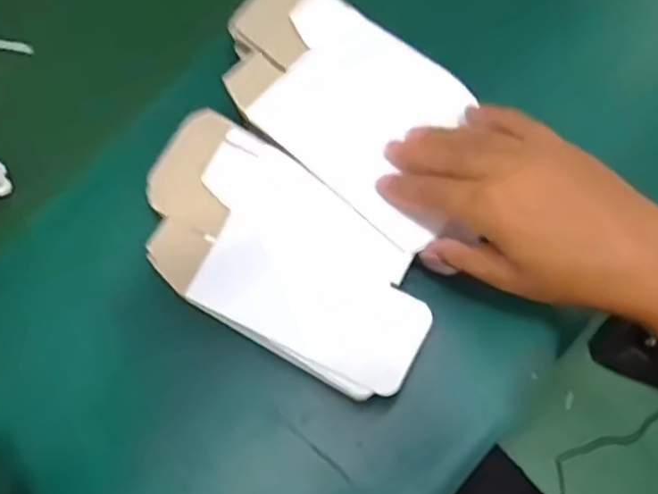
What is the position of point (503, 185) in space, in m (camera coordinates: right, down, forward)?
(0.091, -0.031, 0.330)

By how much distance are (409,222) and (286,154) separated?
91 mm

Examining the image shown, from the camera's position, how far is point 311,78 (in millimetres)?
429

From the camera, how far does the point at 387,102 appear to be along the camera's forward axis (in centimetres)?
42.7

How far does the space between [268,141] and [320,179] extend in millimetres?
42

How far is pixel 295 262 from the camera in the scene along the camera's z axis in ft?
1.316

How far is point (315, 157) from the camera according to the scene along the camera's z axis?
0.419 metres

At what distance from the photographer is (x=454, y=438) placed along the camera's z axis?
1.309ft

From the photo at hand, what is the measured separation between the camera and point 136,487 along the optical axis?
0.396m

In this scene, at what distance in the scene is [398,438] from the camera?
39.9cm

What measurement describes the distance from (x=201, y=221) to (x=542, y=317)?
23.0cm

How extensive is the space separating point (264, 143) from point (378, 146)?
0.074 m

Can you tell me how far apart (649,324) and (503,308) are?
10.7 cm

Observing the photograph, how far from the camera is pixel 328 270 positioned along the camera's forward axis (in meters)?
0.398

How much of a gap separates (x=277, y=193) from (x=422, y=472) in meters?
0.204

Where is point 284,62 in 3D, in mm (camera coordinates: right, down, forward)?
(-28, -119, 438)

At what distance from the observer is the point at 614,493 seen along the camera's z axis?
1.312m

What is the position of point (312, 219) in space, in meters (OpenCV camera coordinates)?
(-0.010, -0.016, 0.407)
